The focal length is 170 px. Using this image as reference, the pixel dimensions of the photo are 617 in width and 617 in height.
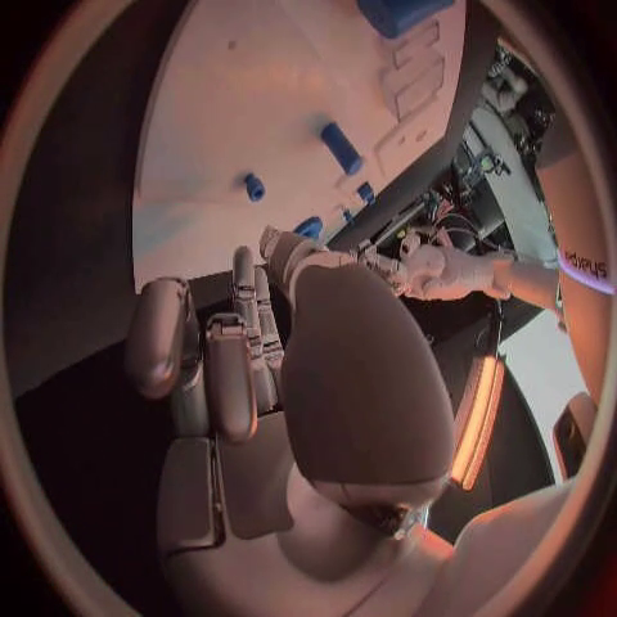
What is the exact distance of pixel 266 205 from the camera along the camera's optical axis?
0.561ft

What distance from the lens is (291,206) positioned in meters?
0.199

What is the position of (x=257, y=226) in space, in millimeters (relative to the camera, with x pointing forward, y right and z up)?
(195, -55, 78)

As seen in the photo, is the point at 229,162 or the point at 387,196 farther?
the point at 387,196

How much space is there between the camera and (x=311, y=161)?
0.497 ft

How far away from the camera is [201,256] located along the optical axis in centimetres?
16.8

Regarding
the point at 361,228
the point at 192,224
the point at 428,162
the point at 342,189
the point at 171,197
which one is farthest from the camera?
the point at 361,228

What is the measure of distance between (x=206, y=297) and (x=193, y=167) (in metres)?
0.214

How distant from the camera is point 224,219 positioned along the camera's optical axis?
148 millimetres

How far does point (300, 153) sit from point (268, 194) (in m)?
0.046

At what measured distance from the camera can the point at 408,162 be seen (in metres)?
0.250

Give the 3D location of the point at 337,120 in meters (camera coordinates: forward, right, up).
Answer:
(0.118, 0.030, 0.135)

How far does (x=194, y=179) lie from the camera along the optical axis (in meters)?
0.094

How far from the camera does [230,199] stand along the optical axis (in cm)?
13.4

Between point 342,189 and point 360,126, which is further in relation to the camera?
point 342,189

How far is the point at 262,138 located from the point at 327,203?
0.160 metres

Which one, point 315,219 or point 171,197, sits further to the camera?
point 315,219

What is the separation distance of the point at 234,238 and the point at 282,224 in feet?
0.226

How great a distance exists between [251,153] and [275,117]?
2.9 cm

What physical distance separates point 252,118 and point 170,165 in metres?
0.058

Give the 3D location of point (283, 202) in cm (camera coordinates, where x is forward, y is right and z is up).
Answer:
(18.5, -2.3, 9.7)

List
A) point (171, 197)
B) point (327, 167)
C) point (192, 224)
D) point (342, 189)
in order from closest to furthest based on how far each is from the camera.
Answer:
point (171, 197), point (192, 224), point (327, 167), point (342, 189)

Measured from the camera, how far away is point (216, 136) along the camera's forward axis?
0.265 ft
